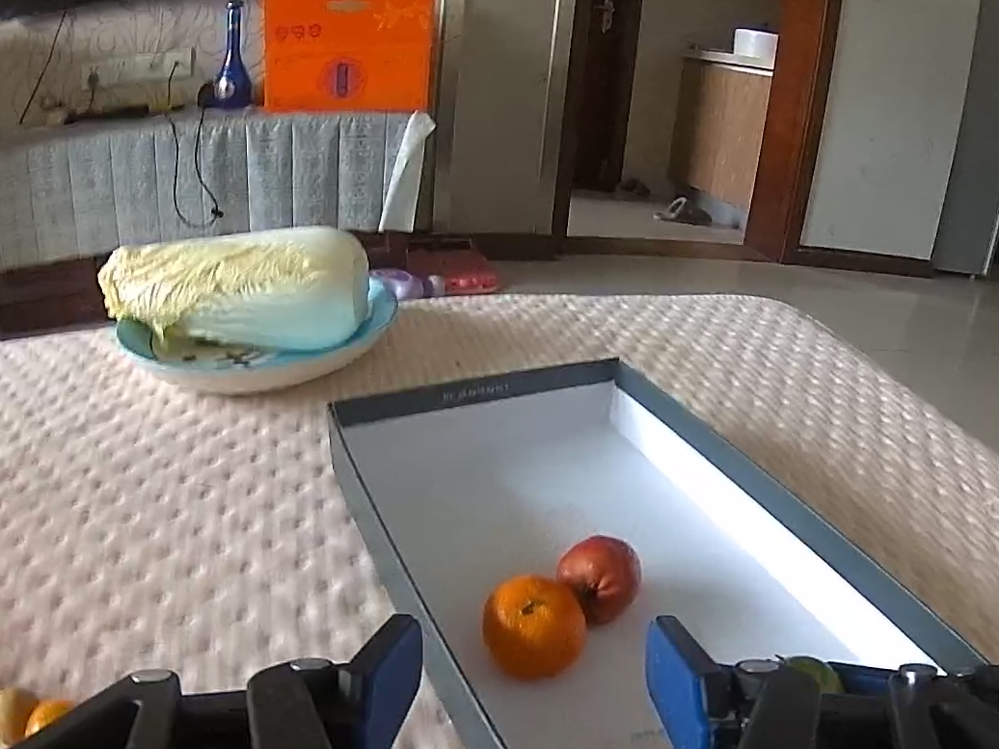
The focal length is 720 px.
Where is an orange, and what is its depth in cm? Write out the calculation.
Location: (534, 623)
Edges: (534, 575), (534, 680)
Size in pixels = 680 − 575 = 105 px
Real size ≈ 3.8 cm
Distance from the camera = focal length × real size ÷ size in pixels = 720 × 3.8 ÷ 105 = 26.1 cm
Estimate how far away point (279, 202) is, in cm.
160.4
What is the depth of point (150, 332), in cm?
46.7
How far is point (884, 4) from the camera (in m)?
2.10
